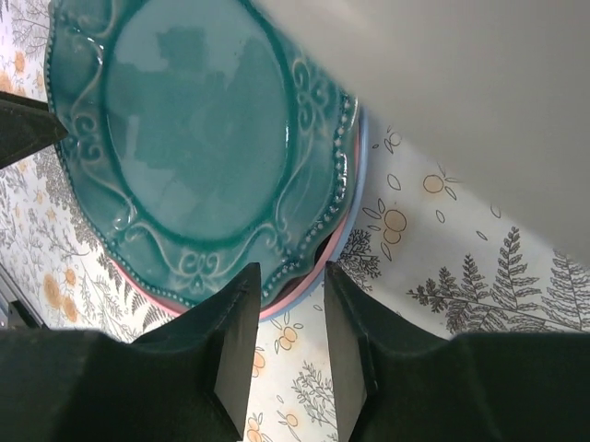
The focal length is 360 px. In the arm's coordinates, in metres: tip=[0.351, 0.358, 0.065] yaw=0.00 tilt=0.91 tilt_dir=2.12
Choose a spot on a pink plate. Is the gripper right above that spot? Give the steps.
Pink plate: pixel (293, 296)
Spot straight below the gripper: (308, 265)
Offset right in the picture ≈ -0.010 m
Offset up in the picture ≈ -0.017 m
Picture right, in the arm's axes = (cos(yaw), sin(yaw)) = (cos(0.00), sin(0.00)) = (1.000, 0.000)
Picture up, in the arm's axes = (-sin(yaw), cos(yaw)) = (0.000, 1.000)
Move = offset right * picture right + offset up * picture up = -0.010 * (1.000, 0.000) + (-0.017) * (0.000, 1.000) = (-0.010, -0.017) m
Target = tip + move = (0.351, 0.358) + (-0.010, -0.017) = (0.341, 0.341) m
Distance to move = sqrt((-0.010)^2 + (-0.017)^2) = 0.01972 m
Lined up (within 0.02 m)? 0.01972 < 0.02, so yes
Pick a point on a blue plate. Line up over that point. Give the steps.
Blue plate: pixel (361, 157)
Spot straight below the gripper: (308, 265)
Offset right in the picture ≈ 0.023 m
Offset up in the picture ≈ 0.046 m
Picture right, in the arm's axes = (cos(yaw), sin(yaw)) = (cos(0.00), sin(0.00)) = (1.000, 0.000)
Picture up, in the arm's axes = (-sin(yaw), cos(yaw)) = (0.000, 1.000)
Move = offset right * picture right + offset up * picture up = 0.023 * (1.000, 0.000) + 0.046 * (0.000, 1.000) = (0.023, 0.046) m
Target = tip + move = (0.351, 0.358) + (0.023, 0.046) = (0.374, 0.404) m
Distance to move = sqrt(0.023^2 + 0.046^2) = 0.051 m
Lined up before the move (within 0.02 m)? 0.051 >= 0.02, so no
